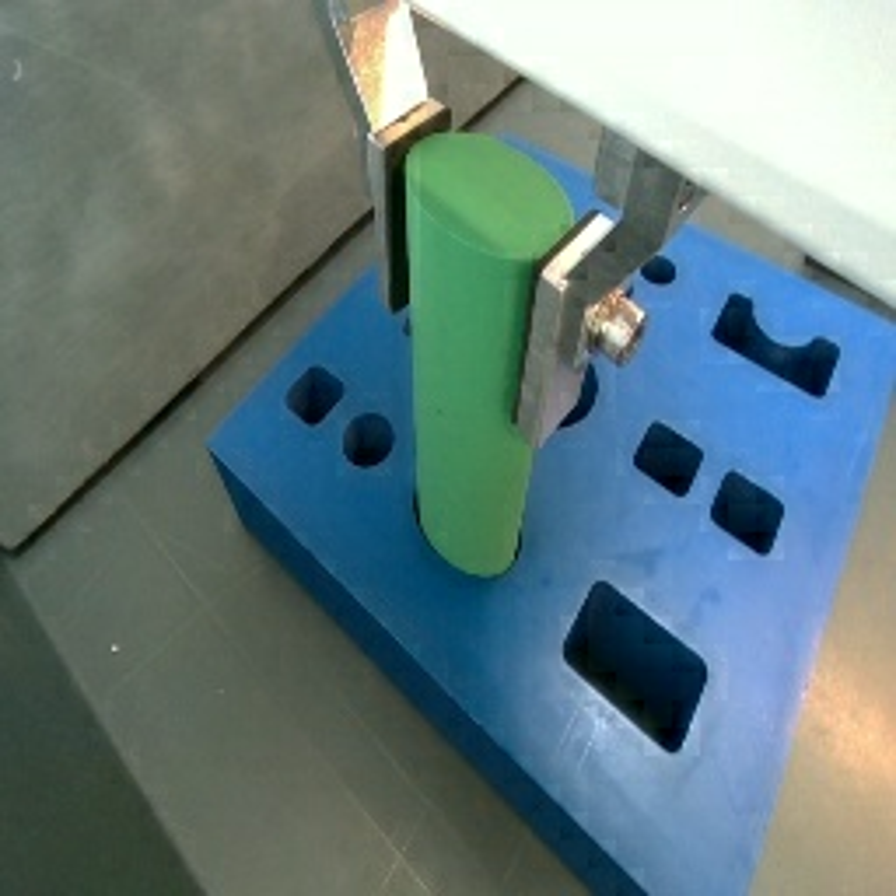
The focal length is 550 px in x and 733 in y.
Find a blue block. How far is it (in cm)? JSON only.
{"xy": [631, 687], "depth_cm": 22.1}
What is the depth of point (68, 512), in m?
0.286
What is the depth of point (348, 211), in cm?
37.7
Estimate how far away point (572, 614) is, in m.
0.192
